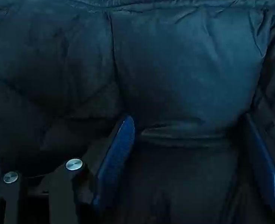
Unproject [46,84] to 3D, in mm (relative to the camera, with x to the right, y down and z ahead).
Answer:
(-45, -11, 107)

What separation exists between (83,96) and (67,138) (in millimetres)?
22

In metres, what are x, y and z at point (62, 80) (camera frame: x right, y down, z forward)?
(-0.038, -0.014, 0.110)

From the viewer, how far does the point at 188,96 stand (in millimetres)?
101

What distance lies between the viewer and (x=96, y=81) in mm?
111

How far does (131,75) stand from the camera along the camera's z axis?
109mm

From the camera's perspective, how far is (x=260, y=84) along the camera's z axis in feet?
0.312

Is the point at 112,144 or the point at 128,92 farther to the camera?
the point at 128,92

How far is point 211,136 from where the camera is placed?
10.3cm

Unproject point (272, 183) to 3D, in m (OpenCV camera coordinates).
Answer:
(0.042, 0.025, 0.064)

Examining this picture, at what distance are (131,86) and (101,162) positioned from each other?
0.043m

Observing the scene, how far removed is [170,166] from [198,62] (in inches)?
1.90

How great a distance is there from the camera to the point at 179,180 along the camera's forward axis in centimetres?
9.5

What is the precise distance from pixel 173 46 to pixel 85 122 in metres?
0.054

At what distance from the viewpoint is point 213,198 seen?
0.086 m

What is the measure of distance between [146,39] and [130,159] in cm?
5.6

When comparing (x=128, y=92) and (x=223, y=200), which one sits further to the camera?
(x=128, y=92)

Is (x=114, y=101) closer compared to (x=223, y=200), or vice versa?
(x=223, y=200)

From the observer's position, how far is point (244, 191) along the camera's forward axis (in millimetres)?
81

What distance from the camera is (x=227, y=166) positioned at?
3.66 inches

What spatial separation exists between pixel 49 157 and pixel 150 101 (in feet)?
0.177
